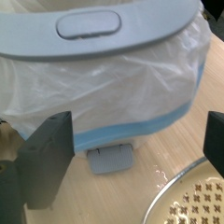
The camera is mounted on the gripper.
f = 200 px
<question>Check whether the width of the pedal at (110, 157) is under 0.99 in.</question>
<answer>no</answer>
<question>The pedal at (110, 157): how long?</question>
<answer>roughly 2.7 in</answer>
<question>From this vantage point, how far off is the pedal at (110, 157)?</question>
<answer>roughly 12.2 in</answer>
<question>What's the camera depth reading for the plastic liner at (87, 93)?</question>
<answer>roughly 5.7 in</answer>
